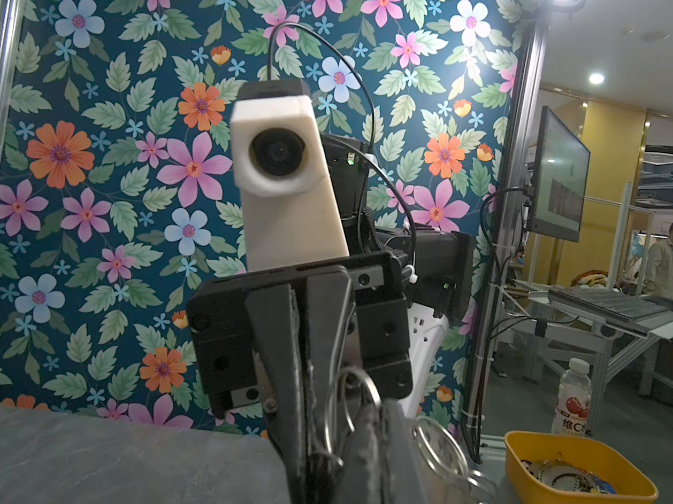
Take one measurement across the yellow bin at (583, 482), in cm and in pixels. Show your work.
Actual span ≈ 25.2 cm
Opposite edges: (507, 475), (657, 490)
Span in pixels = sqrt((657 - 507)^2 + (490 - 475)^2) = 151 px
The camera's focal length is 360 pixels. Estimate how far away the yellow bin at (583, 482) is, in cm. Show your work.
Depth = focal length * actual span / span in pixels = 360 * 25.2 / 151 = 60.1 cm
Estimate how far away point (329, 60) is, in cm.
73.2
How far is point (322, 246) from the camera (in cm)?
18.0
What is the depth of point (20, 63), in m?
0.684
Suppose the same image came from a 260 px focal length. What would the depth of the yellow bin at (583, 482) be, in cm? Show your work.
Depth = focal length * actual span / span in pixels = 260 * 25.2 / 151 = 43.4 cm
